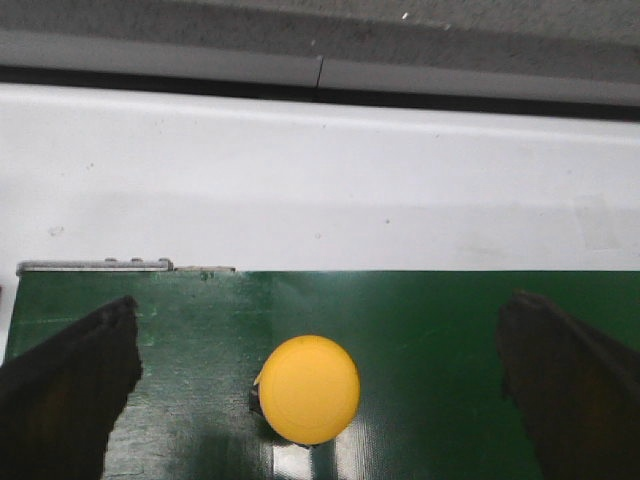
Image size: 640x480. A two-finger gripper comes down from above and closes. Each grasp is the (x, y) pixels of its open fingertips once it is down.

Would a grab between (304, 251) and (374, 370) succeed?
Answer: No

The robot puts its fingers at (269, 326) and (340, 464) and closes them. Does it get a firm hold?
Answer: Yes

